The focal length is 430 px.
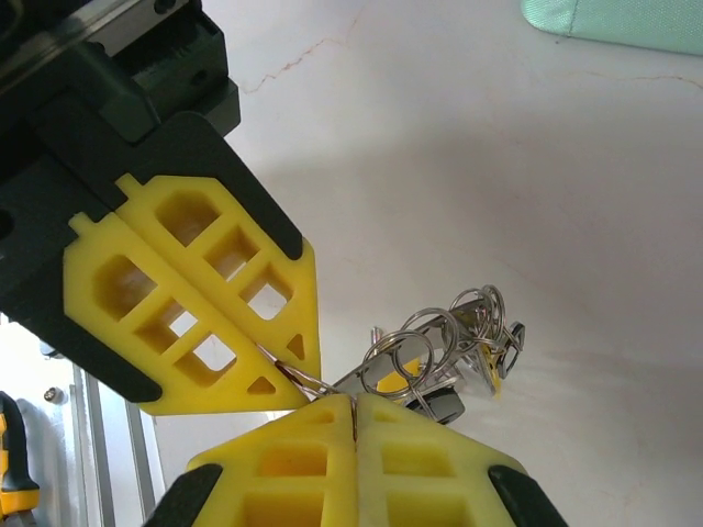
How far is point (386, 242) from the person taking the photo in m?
0.287

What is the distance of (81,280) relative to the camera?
81 mm

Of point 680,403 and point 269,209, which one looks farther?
point 680,403

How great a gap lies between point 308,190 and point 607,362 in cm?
22.1

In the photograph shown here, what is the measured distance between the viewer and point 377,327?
26.4 cm

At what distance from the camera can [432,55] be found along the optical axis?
340 mm

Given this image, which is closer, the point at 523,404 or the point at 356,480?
the point at 356,480

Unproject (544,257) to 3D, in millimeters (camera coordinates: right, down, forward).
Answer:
(115, -4, 253)

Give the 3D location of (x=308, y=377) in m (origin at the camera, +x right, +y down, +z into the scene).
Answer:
(-0.010, 0.027, 0.102)

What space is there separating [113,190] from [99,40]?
0.033 metres

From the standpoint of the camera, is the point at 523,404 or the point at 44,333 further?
the point at 523,404

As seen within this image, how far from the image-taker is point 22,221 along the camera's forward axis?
0.078 m

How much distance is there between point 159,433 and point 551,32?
15.39 inches

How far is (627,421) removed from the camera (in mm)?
210

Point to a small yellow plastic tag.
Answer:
[490, 381]

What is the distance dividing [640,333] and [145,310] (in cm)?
23.8

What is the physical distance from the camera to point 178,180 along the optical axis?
0.283 ft

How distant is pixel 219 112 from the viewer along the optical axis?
131mm
